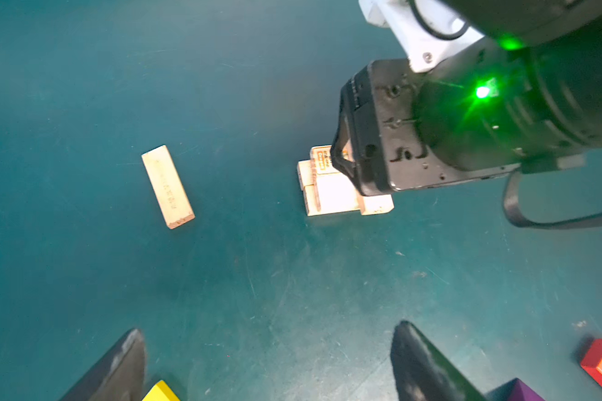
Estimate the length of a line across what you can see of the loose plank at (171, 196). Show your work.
True span: about 7.7 cm
Opposite edges: (152, 149), (182, 224)
Apparent span = sqrt((182 - 152)^2 + (224 - 149)^2) = 81 px
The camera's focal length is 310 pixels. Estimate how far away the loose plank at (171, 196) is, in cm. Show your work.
Distance from the camera = focal length * true span / apparent span = 310 * 7.7 / 81 = 29.5 cm
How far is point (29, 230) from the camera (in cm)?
29.0
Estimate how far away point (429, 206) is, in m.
0.31
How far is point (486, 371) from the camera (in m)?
0.26
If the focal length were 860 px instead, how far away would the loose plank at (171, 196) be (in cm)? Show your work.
Distance from the camera = focal length * true span / apparent span = 860 * 7.7 / 81 = 81.8 cm
